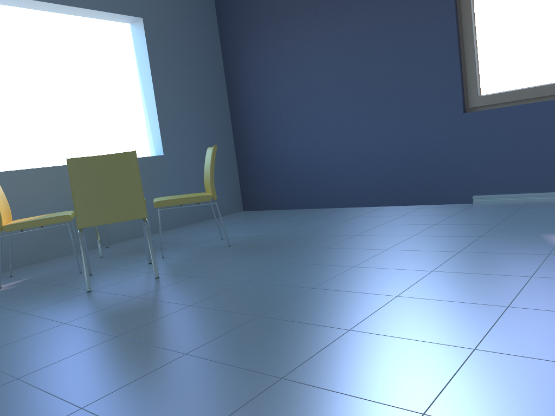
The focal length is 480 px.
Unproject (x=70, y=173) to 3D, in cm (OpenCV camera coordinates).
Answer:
(-105, -18, 245)

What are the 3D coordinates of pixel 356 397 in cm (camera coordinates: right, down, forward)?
(19, 44, 113)

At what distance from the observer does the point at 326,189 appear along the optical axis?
4.65 m

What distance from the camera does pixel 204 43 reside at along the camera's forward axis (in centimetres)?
501

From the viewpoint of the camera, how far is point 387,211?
3.98 m

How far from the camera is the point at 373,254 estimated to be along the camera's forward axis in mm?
2518

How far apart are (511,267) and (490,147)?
1.93m

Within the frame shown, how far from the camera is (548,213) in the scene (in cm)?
301

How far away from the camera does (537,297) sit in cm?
161

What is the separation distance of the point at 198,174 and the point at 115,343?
331cm

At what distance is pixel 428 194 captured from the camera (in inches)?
158

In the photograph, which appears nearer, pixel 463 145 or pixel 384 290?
pixel 384 290

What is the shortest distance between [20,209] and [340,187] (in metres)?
2.69

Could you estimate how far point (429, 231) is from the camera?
2933 millimetres

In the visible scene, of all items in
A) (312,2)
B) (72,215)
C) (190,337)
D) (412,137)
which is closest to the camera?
(190,337)

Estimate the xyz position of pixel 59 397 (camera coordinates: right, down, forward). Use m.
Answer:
(-0.60, 0.52, 1.33)

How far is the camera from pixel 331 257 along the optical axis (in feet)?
8.50

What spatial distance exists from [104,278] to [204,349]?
57.8 inches

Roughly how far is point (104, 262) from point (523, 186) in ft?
10.1

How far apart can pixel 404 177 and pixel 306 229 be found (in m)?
1.12

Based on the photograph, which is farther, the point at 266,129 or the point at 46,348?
the point at 266,129

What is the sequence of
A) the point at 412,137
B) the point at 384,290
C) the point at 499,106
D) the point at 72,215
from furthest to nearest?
the point at 412,137 > the point at 499,106 > the point at 72,215 > the point at 384,290
